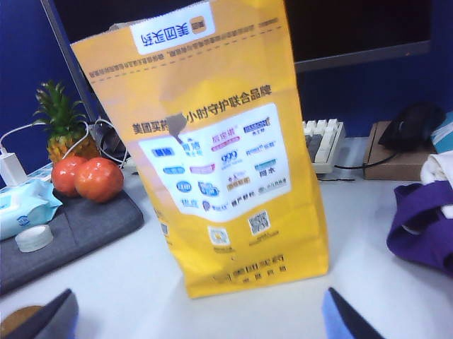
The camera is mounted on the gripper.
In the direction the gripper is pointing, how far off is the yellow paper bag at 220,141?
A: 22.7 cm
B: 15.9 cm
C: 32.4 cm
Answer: B
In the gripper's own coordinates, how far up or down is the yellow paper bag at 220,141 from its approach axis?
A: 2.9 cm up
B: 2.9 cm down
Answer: B
